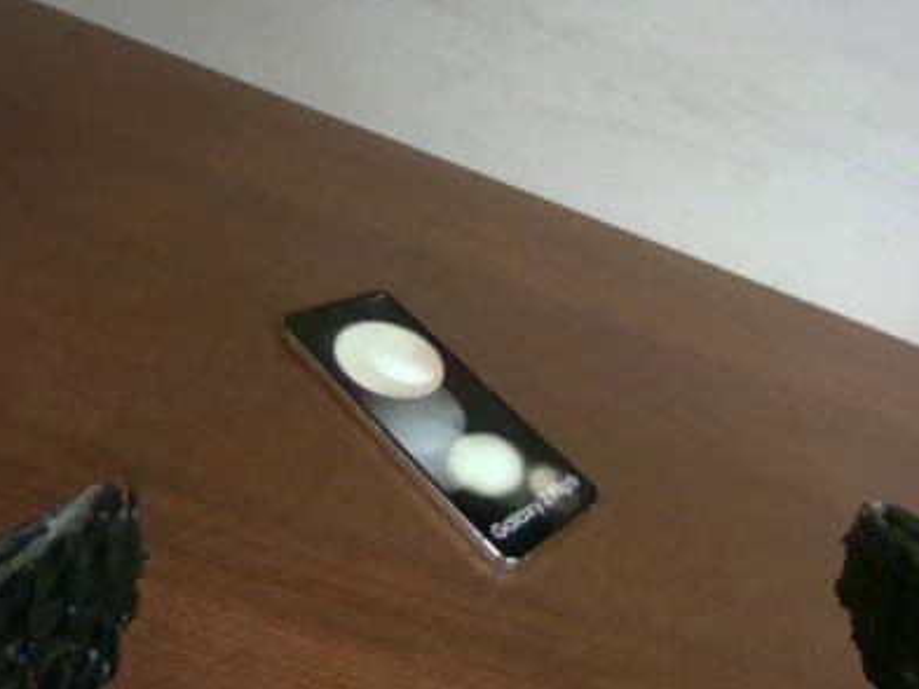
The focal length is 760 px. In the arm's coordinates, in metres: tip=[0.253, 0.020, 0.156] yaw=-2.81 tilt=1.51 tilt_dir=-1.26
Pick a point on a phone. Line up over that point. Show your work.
Phone: at (439, 430)
Going straight down, the gripper lands: below the picture
Gap right in the picture: about 0.025 m
Gap up in the picture: about 0.206 m
Picture right, in the arm's axes = (cos(yaw), sin(yaw)) = (cos(-2.81), sin(-2.81)) = (-0.946, -0.326)
Picture up, in the arm's axes = (-sin(yaw), cos(yaw)) = (0.326, -0.946)
Move = gap right * picture right + gap up * picture up = 0.025 * (-0.946, -0.326) + 0.206 * (0.326, -0.946) = (0.044, -0.203) m
New position = tip + move = (0.253, 0.020) + (0.044, -0.203) = (0.297, -0.183) m
Distance to move = sqrt(0.044^2 + (-0.203)^2) = 0.208 m
Already lined up (within 0.02 m)? 0.208 >= 0.02, so no
